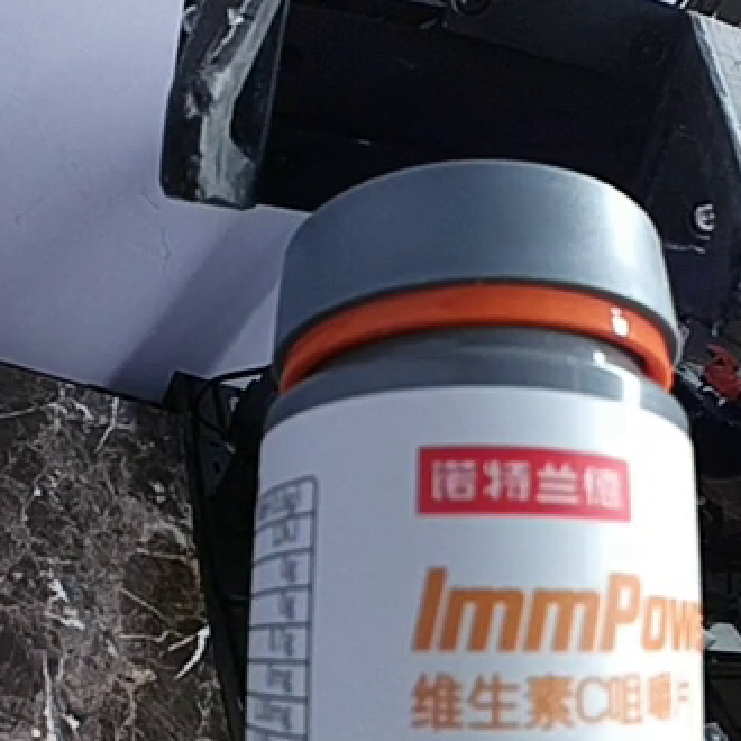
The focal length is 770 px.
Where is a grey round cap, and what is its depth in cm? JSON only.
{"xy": [456, 223], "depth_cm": 7.7}
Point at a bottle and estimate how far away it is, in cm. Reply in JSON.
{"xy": [477, 701], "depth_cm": 6.3}
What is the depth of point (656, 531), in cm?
7.3
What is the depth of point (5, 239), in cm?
60.9
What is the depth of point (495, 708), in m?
0.063
